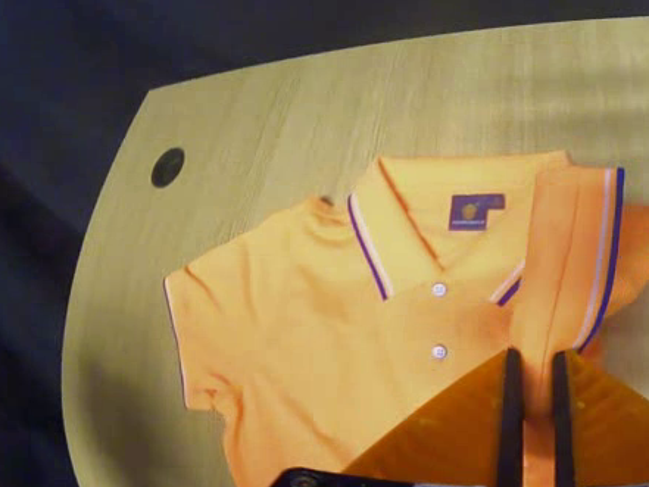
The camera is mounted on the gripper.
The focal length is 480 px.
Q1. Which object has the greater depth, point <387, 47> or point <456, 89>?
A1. Point <387, 47>.

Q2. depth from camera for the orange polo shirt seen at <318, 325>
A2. 33.8 centimeters.

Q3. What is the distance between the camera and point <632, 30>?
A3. 29.1 centimeters.

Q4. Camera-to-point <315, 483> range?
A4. 8.4 centimeters.

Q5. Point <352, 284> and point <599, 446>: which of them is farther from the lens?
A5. Point <352, 284>.

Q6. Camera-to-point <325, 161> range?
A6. 39.9 centimeters.

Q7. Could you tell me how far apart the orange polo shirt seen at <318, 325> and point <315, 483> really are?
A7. 25.4 centimeters.

